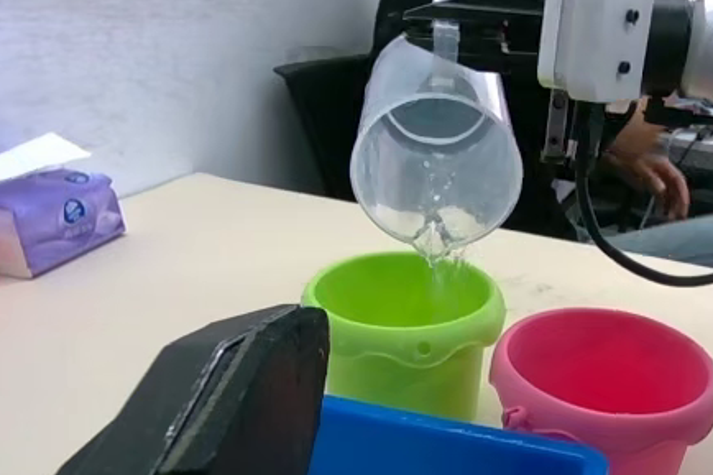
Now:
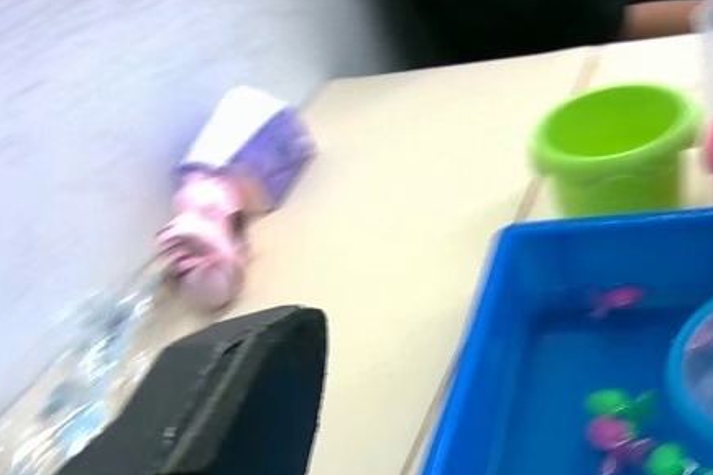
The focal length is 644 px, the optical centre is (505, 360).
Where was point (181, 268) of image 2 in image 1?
out of view
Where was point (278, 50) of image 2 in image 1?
[141, 123]
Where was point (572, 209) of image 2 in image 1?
hidden
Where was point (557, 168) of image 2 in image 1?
hidden
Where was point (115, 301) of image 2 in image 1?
out of view
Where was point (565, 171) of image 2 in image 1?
hidden
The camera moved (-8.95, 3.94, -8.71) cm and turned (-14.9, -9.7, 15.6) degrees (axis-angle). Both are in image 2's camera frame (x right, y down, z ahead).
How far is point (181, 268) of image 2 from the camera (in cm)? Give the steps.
In image 1: out of view, so can't triangulate
Depth by eye ≈ 51.4 cm
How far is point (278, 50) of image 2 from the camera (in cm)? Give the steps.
In image 1: (141, 123)
Lens distortion: small
Corrected for the turn = (141, 123) rotated by (14.9, 9.7, -15.6) degrees = (169, 44)
Shift in x = 169 - 278 = -109 px
Pixels from centre = 169 - 505 = -336 px
Depth = (focal length · move right - pixels from centre · move ahead) / shift = (644 · (-8.95) - (-336) · (-8.71)) / (-109) = (-5763.8 - 2926.56) / (-109) = -8690.36 / (-109) = 79.7 cm
